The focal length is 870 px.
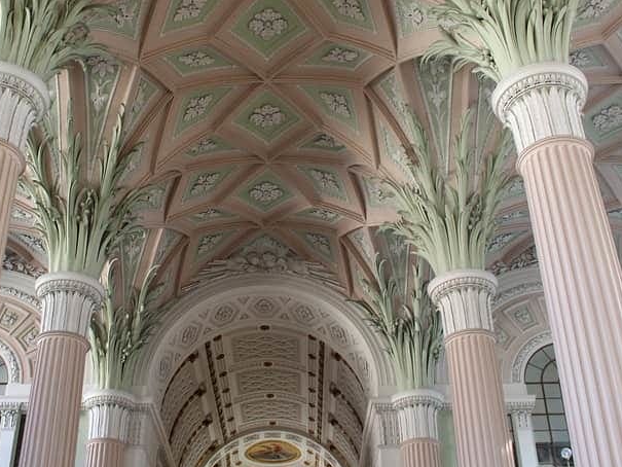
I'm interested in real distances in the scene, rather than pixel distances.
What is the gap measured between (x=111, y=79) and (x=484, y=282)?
7.68 m

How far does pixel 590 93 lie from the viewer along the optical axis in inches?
668

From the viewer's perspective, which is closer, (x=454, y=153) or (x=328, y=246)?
(x=454, y=153)

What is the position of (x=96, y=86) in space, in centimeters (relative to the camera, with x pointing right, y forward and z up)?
(-396, 1584, 270)

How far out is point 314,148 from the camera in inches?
779

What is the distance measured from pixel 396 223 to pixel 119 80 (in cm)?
581

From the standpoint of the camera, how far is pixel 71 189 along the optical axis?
1481 cm

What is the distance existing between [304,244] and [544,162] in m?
13.4

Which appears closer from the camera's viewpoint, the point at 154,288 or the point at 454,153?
the point at 454,153

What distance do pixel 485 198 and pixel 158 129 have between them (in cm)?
683

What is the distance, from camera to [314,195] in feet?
69.1

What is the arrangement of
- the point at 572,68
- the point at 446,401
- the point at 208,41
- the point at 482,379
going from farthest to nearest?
the point at 446,401, the point at 208,41, the point at 482,379, the point at 572,68

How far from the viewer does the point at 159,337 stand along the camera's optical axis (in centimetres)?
2215

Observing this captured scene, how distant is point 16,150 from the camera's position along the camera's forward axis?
9843 millimetres

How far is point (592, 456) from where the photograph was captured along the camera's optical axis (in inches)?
313

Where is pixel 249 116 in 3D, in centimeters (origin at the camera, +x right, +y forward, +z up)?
(-136, 1905, 256)

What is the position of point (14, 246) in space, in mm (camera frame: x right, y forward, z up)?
(-7304, 21123, -318)

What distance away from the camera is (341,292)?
75.1ft

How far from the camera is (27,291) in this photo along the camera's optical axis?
857 inches

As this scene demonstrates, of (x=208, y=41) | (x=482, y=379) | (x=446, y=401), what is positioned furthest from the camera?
(x=446, y=401)

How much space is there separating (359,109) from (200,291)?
7.65m

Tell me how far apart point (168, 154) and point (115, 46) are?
3.20 meters

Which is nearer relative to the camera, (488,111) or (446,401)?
(488,111)
